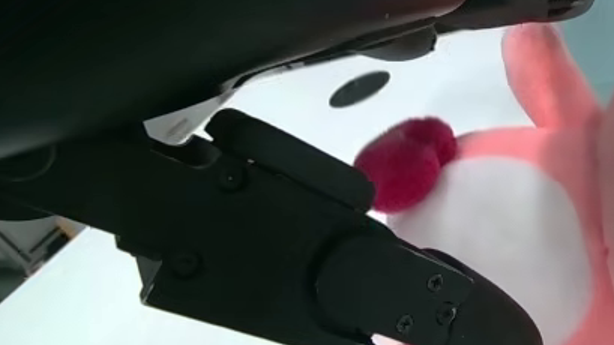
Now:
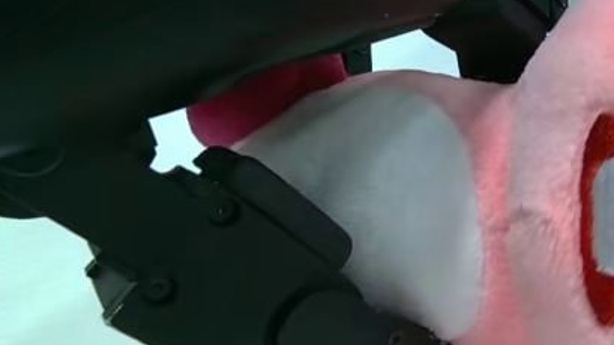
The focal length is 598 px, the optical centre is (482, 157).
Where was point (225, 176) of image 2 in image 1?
on the gripper
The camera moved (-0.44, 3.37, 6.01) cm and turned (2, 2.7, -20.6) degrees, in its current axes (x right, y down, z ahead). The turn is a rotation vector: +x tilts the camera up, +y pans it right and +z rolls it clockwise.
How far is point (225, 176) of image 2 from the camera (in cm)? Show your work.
Same point in image 1: it moves with the camera, so can't triangulate
Depth by eye ≈ 8.1 cm
